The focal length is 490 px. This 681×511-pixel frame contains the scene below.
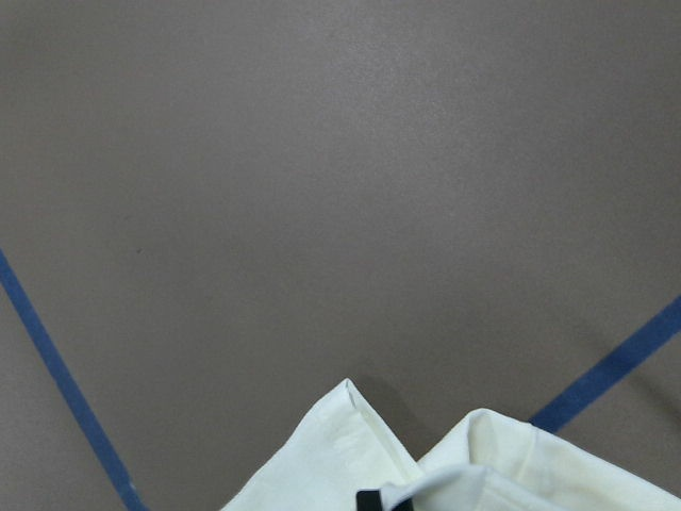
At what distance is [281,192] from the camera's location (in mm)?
248

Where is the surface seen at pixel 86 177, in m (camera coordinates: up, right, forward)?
(0.044, -0.146, 0.282)

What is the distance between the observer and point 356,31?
253 mm

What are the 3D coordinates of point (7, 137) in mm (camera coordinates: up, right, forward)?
(72, -207, 304)

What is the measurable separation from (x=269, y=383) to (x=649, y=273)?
0.170 meters

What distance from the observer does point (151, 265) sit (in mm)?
261

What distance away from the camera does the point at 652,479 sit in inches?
7.24

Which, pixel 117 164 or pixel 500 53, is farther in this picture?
pixel 117 164

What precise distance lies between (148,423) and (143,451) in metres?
0.014

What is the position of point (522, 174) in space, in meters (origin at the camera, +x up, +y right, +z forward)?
(0.035, 0.080, 0.218)

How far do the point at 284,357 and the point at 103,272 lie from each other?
115 mm

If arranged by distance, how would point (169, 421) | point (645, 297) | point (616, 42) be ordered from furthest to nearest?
point (169, 421) > point (616, 42) > point (645, 297)

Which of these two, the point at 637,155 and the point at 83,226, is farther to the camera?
the point at 83,226

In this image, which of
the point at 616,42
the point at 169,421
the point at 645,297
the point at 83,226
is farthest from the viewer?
the point at 83,226

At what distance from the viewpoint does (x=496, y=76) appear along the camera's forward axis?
229mm

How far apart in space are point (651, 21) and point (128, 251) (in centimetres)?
27.6

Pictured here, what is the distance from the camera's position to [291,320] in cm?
23.5

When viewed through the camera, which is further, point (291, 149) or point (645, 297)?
point (291, 149)

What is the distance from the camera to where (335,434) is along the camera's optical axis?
20.1 centimetres

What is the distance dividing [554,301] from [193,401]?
0.568 ft

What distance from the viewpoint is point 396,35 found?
24.7cm

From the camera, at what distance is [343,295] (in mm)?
230

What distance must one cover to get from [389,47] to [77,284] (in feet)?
0.688
